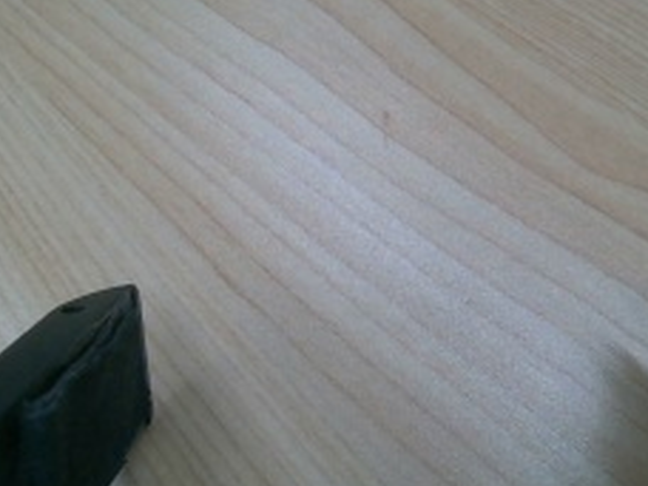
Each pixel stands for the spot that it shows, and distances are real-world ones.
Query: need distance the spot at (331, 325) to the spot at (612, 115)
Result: roughly 7.6 centimeters
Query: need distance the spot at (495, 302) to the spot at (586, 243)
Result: roughly 2.2 centimeters
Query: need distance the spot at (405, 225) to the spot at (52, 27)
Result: roughly 9.6 centimeters
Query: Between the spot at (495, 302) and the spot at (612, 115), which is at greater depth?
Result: the spot at (612, 115)
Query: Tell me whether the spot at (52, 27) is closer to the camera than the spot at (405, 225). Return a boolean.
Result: false
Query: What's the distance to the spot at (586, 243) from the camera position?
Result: roughly 11.4 centimeters
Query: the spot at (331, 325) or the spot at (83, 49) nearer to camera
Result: the spot at (331, 325)
